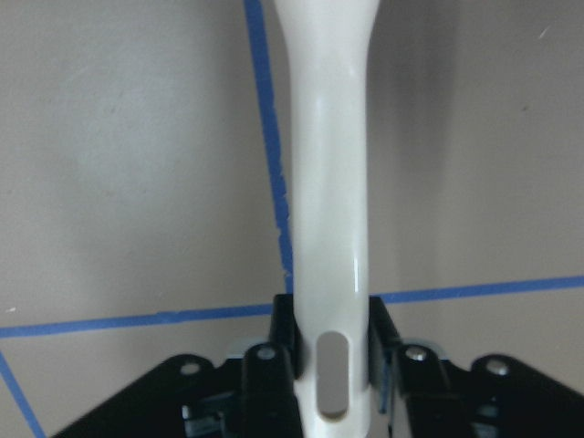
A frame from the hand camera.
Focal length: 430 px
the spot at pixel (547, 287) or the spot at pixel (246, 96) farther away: The spot at pixel (547, 287).
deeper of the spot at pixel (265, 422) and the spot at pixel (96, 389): The spot at pixel (96, 389).
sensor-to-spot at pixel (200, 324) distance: 32.0 cm.
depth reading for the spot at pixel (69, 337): 32.5 cm.
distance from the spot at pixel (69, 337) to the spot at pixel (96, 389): 5.5 cm.
